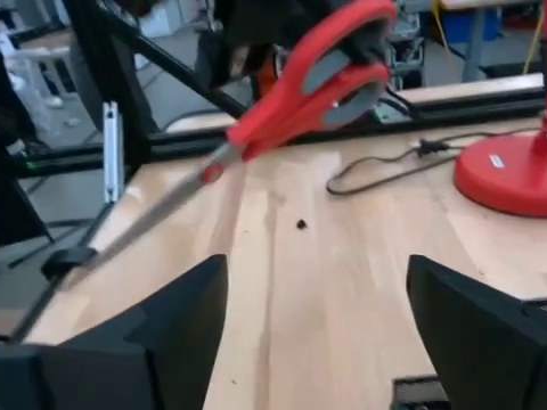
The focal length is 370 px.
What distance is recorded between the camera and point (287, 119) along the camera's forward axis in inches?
6.55

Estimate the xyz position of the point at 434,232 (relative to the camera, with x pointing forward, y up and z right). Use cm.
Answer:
(37.3, -2.9, 16.5)

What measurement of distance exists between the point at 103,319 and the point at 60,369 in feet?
1.143

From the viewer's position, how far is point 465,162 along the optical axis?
423 millimetres

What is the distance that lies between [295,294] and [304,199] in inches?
5.87

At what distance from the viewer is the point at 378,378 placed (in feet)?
0.858

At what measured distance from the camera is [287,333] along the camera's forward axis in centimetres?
30.4

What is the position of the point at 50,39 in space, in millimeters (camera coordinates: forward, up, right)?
(3516, 1574, -2114)

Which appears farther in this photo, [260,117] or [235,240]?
[235,240]

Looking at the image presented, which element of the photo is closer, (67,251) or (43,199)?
(67,251)

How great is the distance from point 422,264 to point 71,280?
39.9 centimetres

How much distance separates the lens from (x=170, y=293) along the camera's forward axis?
7.9 cm

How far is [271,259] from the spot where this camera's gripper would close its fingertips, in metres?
0.272

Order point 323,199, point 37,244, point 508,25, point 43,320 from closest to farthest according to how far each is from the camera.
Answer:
point 43,320
point 323,199
point 37,244
point 508,25

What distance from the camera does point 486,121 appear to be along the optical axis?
545 millimetres

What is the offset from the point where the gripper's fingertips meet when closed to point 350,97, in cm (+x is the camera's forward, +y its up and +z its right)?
(9.1, 7.7, 2.9)

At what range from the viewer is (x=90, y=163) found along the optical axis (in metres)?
0.613

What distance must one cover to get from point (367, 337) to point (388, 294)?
48 mm

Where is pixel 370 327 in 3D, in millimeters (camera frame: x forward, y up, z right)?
(296, -99, 79)

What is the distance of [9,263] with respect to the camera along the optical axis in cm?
179.8

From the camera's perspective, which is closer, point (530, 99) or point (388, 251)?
point (388, 251)

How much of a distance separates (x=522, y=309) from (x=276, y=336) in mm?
253

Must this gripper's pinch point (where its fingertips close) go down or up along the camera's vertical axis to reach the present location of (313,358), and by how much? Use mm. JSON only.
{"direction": "down", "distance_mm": 99}

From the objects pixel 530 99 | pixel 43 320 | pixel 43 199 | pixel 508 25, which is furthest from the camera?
pixel 508 25

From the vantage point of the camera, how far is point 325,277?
0.348m

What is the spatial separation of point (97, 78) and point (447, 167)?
0.492 m

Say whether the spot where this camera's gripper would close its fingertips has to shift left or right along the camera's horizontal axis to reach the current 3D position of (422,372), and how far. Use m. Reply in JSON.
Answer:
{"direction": "right", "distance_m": 0.094}
